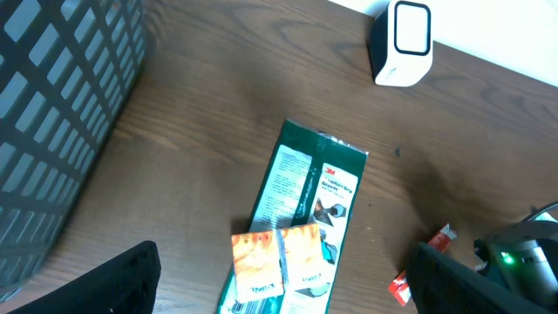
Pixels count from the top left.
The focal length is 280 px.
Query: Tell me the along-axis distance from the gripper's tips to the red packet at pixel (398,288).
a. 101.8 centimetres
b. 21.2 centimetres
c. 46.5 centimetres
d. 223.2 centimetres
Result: b
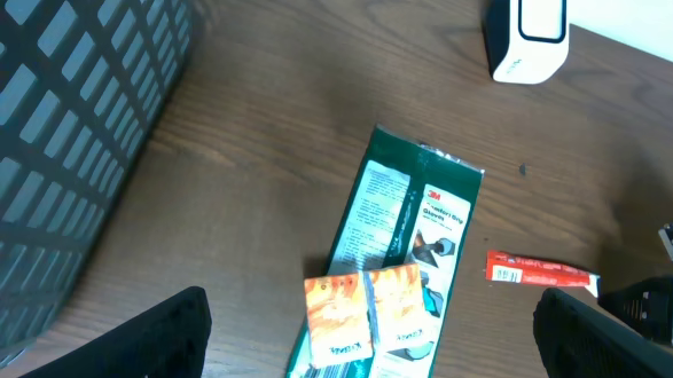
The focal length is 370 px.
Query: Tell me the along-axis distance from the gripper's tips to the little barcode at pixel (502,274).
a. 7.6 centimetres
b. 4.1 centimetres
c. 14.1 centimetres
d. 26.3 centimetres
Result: d
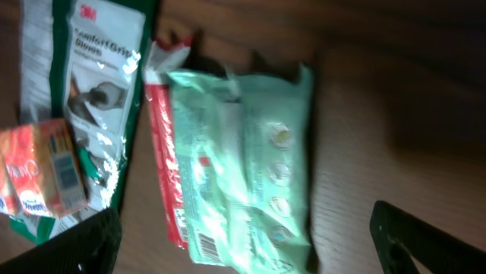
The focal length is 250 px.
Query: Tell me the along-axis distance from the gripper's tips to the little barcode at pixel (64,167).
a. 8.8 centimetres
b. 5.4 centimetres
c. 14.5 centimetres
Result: a
